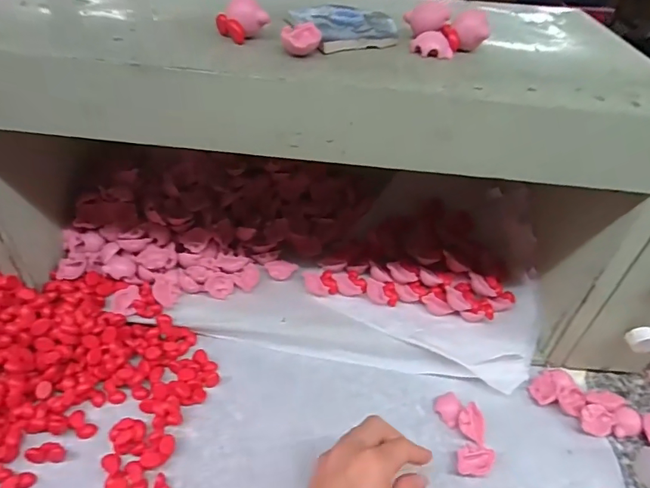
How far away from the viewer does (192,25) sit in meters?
0.357

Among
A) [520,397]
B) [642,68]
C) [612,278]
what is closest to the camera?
[642,68]

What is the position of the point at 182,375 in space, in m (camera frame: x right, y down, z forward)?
(-0.143, 0.132, 0.440)

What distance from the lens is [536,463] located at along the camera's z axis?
1.338 feet

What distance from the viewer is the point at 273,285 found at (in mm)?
510

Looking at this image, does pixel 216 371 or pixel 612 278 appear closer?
pixel 612 278

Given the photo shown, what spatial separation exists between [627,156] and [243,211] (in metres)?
0.430

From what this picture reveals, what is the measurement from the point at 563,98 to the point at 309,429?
0.353 metres

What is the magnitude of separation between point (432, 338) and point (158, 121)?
341 mm

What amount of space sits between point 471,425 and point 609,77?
0.320m

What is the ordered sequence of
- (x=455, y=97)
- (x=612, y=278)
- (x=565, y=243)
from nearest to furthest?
1. (x=455, y=97)
2. (x=612, y=278)
3. (x=565, y=243)

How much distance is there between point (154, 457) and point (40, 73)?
1.042 feet

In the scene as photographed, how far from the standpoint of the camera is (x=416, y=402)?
0.443m

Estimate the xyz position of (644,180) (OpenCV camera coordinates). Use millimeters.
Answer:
(234, -47, 321)

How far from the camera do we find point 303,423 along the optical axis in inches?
16.79

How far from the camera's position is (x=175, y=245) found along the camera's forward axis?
514mm

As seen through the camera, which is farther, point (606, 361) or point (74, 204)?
point (74, 204)

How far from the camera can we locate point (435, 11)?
0.360m

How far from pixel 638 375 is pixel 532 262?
163 mm

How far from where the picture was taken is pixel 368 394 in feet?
1.474

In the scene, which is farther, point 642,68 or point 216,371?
point 216,371

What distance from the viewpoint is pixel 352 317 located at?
489 mm

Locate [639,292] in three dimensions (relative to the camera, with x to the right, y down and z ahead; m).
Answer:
(0.285, 0.044, 0.397)
